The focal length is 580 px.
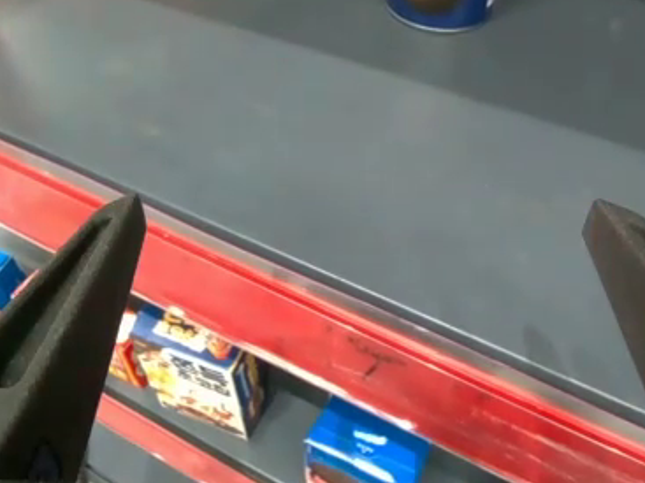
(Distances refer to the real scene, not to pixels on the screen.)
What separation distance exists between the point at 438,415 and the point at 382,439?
252 mm

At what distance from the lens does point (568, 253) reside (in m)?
0.28

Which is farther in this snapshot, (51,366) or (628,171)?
(628,171)

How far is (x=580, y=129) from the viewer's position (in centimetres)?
33.1

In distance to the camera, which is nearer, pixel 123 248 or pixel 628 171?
pixel 123 248

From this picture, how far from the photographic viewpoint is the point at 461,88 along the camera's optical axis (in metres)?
0.35

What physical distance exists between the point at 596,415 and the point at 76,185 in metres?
0.26

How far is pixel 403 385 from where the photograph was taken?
10.44 inches

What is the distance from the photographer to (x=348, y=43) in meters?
0.37

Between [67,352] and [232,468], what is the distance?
554 mm

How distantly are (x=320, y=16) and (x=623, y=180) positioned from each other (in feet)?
0.72

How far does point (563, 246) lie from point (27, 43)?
0.34 meters

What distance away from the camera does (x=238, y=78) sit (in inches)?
13.69

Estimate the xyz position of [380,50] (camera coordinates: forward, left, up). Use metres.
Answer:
(0.371, -0.037, 0.124)

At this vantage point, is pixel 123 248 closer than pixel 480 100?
Yes

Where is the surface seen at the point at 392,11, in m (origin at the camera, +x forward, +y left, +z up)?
(0.392, -0.048, 0.158)

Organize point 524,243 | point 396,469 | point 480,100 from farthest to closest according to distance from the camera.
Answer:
point 396,469, point 480,100, point 524,243

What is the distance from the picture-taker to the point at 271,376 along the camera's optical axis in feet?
2.11

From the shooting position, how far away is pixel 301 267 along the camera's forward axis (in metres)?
0.27

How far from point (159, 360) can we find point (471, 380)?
0.38 metres

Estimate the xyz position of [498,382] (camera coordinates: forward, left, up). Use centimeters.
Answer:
(24.2, -7.4, -5.9)

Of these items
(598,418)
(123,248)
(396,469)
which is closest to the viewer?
(123,248)

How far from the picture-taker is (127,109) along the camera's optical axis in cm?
32.7
